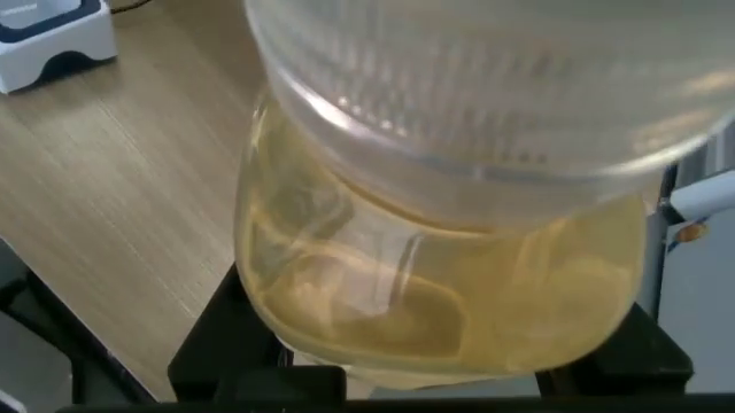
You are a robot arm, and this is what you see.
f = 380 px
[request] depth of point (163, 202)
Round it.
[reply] Approximately 38 centimetres.
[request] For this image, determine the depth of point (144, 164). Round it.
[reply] About 39 centimetres.
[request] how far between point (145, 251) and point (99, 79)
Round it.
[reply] That's roughly 19 centimetres.
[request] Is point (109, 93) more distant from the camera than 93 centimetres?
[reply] nope
